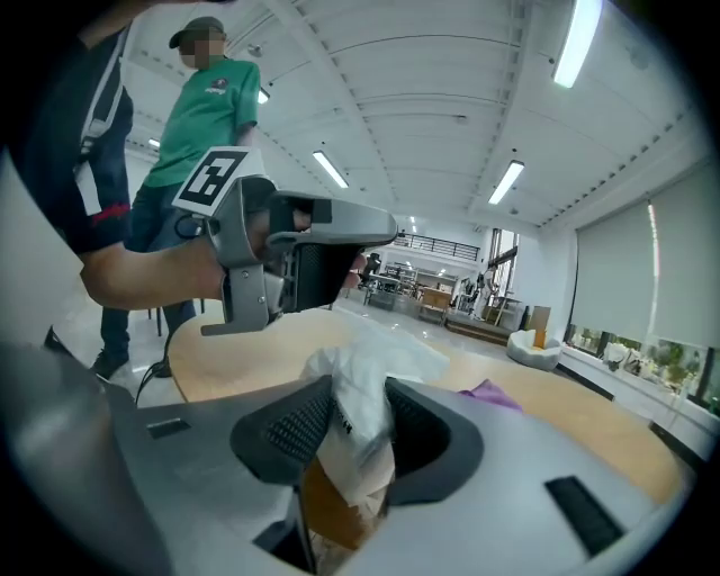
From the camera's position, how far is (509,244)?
4453mm

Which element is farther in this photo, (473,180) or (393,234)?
(473,180)

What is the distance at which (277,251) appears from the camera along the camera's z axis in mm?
136

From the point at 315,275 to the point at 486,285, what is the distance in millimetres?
5313

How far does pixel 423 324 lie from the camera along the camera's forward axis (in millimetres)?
3439

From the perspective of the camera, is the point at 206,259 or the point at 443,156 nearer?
the point at 206,259

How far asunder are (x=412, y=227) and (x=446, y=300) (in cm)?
282.1

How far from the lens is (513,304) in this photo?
3.51 metres

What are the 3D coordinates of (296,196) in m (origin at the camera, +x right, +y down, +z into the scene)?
(-0.049, -0.074, 0.115)

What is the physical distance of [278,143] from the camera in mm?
2510

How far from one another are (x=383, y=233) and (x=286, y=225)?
0.08m

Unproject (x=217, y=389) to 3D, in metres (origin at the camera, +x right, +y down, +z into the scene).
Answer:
(-0.165, 0.112, 0.144)

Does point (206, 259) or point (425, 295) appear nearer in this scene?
point (206, 259)

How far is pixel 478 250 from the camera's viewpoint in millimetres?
4567

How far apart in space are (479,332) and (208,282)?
4.16m

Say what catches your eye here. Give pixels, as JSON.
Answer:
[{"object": "bystander", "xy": [214, 114]}, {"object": "white bag", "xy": [363, 366]}]

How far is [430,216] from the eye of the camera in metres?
3.99

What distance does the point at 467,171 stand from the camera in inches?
91.31
